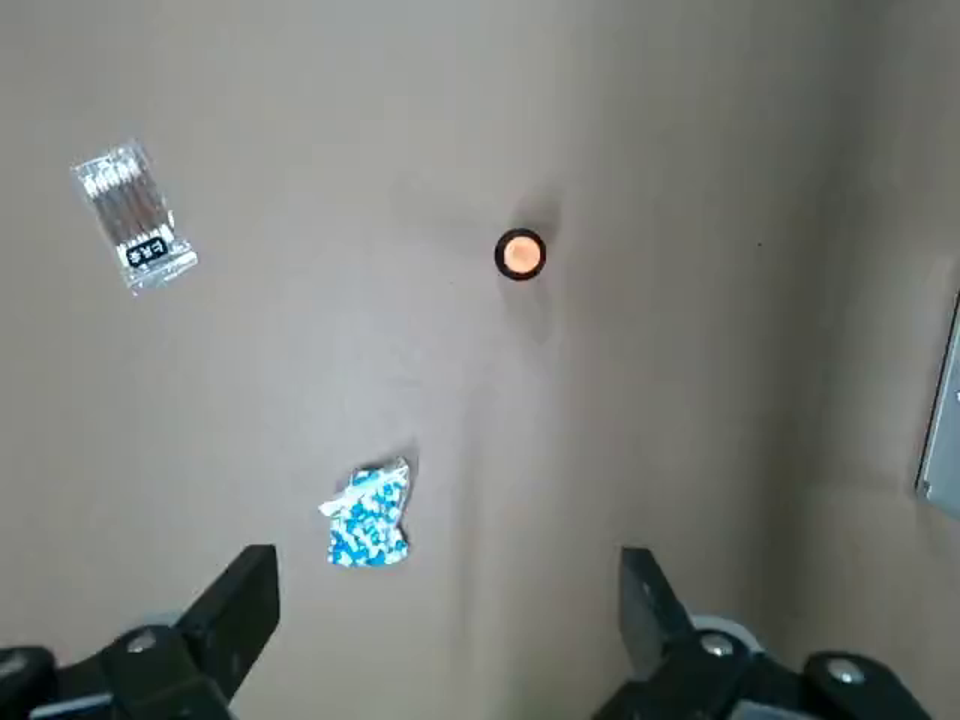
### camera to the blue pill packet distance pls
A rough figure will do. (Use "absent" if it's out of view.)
0.60 m

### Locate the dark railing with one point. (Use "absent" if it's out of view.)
absent

